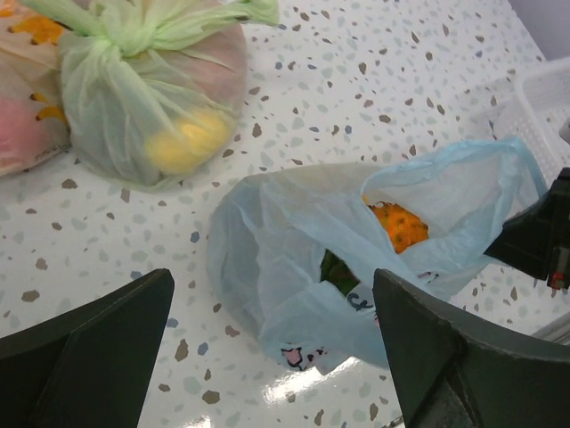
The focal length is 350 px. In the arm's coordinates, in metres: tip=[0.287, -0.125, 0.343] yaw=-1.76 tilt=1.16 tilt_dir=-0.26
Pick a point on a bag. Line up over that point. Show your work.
Bag: at (289, 318)
Going straight down, the gripper lands at: (241, 310)
Gap right in the picture ≈ 0.019 m
Gap up in the picture ≈ -0.017 m
Picture right, in the arm's axes = (cos(yaw), sin(yaw)) = (cos(-1.76), sin(-1.76)) = (-0.188, -0.982)
Picture up, in the arm's axes = (-sin(yaw), cos(yaw)) = (0.982, -0.188)
Move = gap right × picture right + gap up × picture up = 0.019 × (-0.188, -0.982) + (-0.017) × (0.982, -0.188) = (-0.020, -0.015) m
Goal = tip + move = (0.287, -0.125) + (-0.020, -0.015) = (0.267, -0.140) m
Length of the move = √((-0.020)² + (-0.015)²) = 0.025 m
Lined up to begin with (within 0.02 m)? 0.025 ≥ 0.02, so no
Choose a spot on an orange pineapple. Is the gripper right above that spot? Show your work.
Orange pineapple: at (406, 231)
Going straight down, the gripper lands at: (241, 310)
Gap right in the picture ≈ 0.176 m
Gap up in the picture ≈ 0.082 m
Picture right, in the arm's axes = (cos(yaw), sin(yaw)) = (cos(-1.76), sin(-1.76)) = (-0.188, -0.982)
Picture up, in the arm's axes = (-sin(yaw), cos(yaw)) = (0.982, -0.188)
Move = gap right × picture right + gap up × picture up = 0.176 × (-0.188, -0.982) + 0.082 × (0.982, -0.188) = (0.047, -0.188) m
Goal = tip + move = (0.287, -0.125) + (0.047, -0.188) = (0.334, -0.313) m
Length of the move = √(0.047² + (-0.188)²) = 0.194 m
Lined up (within 0.02 m)? 0.194 ≥ 0.02, so no
